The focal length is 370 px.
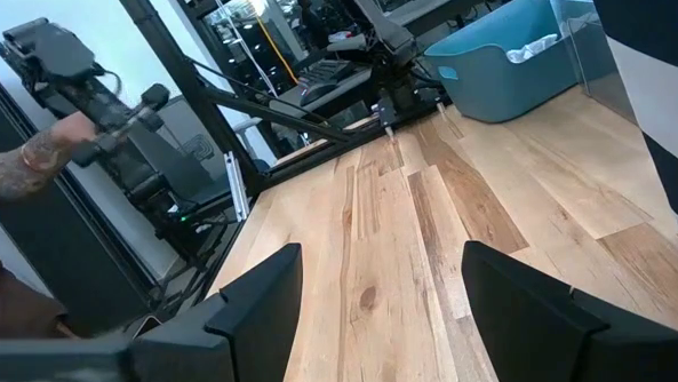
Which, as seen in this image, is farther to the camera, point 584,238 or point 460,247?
point 460,247

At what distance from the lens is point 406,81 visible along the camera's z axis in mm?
716

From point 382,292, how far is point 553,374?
296 millimetres

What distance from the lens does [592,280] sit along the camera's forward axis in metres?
0.252

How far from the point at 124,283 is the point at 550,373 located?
2998 mm

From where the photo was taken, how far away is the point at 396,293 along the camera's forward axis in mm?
342

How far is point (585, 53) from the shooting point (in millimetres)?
422

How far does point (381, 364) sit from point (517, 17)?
0.630 meters

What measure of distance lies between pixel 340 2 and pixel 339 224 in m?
0.422

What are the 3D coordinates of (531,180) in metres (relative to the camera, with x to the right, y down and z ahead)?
(0.205, -0.012, 0.385)

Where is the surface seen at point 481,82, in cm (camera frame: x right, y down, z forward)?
(20.1, -15.2, 51.1)

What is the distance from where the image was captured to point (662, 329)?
0.058 metres

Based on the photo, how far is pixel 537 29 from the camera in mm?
645

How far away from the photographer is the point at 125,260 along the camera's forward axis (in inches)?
104.08

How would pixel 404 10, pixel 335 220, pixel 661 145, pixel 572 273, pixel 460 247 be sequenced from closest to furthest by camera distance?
pixel 661 145, pixel 572 273, pixel 460 247, pixel 335 220, pixel 404 10

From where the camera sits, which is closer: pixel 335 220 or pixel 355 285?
pixel 355 285

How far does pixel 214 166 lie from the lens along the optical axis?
2919mm

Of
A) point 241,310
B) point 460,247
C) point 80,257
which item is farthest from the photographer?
point 80,257

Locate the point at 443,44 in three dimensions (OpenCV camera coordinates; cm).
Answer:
(17.9, -25.3, 62.8)

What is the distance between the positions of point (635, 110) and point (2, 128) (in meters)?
3.003

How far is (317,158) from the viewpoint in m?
0.802

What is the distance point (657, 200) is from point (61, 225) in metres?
2.917

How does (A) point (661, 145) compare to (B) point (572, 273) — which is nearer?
(A) point (661, 145)
